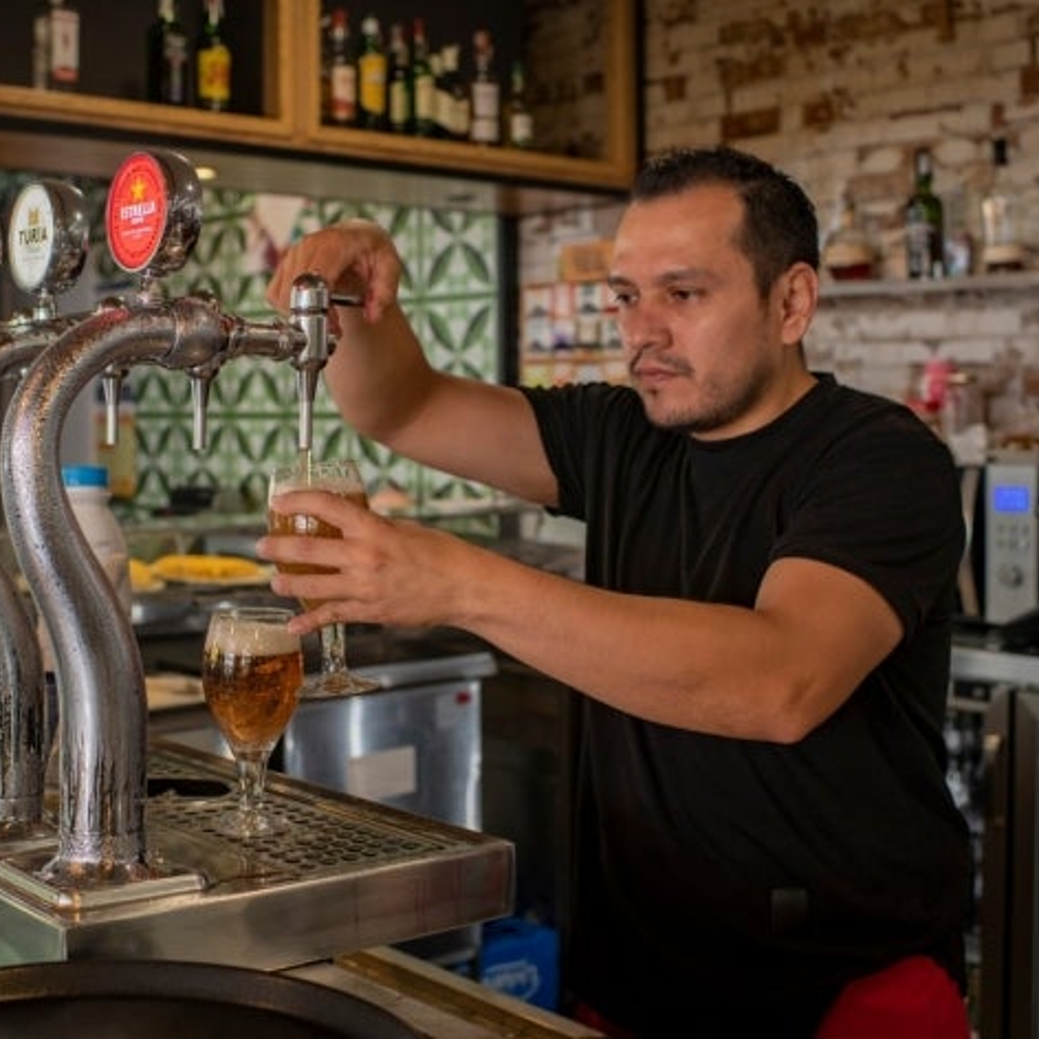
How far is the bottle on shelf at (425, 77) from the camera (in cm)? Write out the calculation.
Opposite edges: (422, 19), (424, 136)
Actual span ~ 36.6 cm
Span in the image = sqrt((424 - 422)**2 + (136 - 19)**2) = 117 px
Focal length ~ 1590 px
Distance = focal length * actual span / span in the image = 1590 * 36.6 / 117 = 497.4 cm
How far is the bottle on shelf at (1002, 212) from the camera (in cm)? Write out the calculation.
Opposite edges: (1002, 136), (1002, 271)
Actual span ~ 36.6 cm
Span in the image = 271 - 136 = 135 px
Distance = focal length * actual span / span in the image = 1590 * 36.6 / 135 = 431.1 cm
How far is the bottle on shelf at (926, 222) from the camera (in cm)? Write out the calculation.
Opposite edges: (918, 148), (927, 279)
Actual span ~ 36.8 cm
Span in the image = sqrt((927 - 918)**2 + (279 - 148)**2) = 131 px
Distance = focal length * actual span / span in the image = 1590 * 36.8 / 131 = 446.7 cm
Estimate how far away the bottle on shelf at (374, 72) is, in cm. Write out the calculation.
Opposite edges: (372, 15), (372, 128)
Actual span ~ 34.5 cm
Span in the image = 128 - 15 = 113 px
Distance = focal length * actual span / span in the image = 1590 * 34.5 / 113 = 485.4 cm
